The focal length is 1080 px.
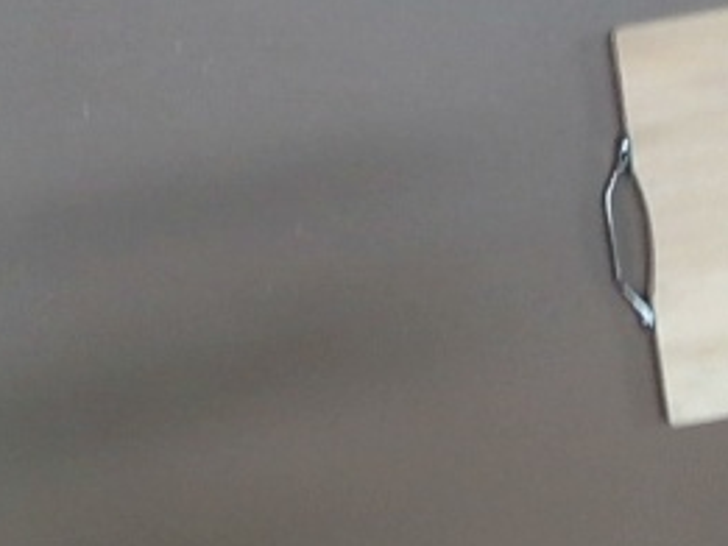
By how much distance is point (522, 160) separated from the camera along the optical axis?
0.610 meters

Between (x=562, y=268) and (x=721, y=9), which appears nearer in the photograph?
(x=721, y=9)

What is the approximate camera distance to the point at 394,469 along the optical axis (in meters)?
0.659

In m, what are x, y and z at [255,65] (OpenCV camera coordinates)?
(-0.060, -0.117, 0.604)

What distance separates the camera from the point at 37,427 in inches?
26.16

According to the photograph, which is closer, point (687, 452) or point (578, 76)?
point (578, 76)

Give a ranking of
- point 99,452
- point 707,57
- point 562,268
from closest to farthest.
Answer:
point 707,57 → point 562,268 → point 99,452

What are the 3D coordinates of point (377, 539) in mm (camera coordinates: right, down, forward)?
(9, 162, 670)

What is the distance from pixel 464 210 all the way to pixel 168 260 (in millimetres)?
173

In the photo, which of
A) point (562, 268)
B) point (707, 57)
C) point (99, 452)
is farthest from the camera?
point (99, 452)

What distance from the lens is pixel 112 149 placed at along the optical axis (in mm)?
620

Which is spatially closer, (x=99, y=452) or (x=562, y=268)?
(x=562, y=268)

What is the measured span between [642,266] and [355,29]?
0.700 ft

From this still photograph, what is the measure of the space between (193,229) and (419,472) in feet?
0.649

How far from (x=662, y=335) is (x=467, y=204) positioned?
0.452ft

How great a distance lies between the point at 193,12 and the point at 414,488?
0.308 metres

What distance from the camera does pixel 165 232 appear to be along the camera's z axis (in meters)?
0.631

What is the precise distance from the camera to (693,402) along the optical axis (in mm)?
633

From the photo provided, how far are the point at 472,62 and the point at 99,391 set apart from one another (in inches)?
11.53

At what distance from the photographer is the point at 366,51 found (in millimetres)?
600

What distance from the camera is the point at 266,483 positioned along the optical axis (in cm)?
66.6

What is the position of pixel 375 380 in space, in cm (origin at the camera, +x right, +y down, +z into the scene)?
(0.7, 6.3, 64.6)

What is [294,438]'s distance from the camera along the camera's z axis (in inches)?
25.89
